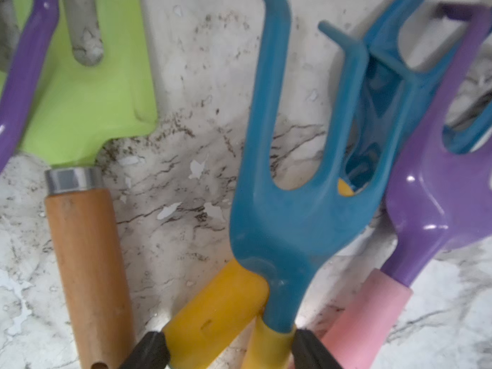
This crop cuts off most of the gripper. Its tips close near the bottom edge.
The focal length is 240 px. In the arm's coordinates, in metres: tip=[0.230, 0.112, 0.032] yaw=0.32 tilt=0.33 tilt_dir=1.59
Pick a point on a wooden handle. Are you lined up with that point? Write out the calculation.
Wooden handle: pixel (86, 250)
Going straight down, the gripper lands at: (234, 346)
Error right in the picture ≈ -0.056 m
Error up in the picture ≈ 0.038 m
Picture right, in the arm's axes = (cos(yaw), sin(yaw)) = (cos(0.32), sin(0.32)) = (0.949, 0.315)
Picture up, in the arm's axes = (-sin(yaw), cos(yaw)) = (-0.315, 0.949)
Move = error right · picture right + error up · picture up = -0.056 · (0.949, 0.315) + 0.038 · (-0.315, 0.949) = (-0.065, 0.018) m
New position = tip + move = (0.230, 0.112) + (-0.065, 0.018) = (0.165, 0.130) m
Distance to move = √((-0.065)² + 0.018²) = 0.067 m
Lined up (within 0.02 m)? 0.067 ≥ 0.02, so no
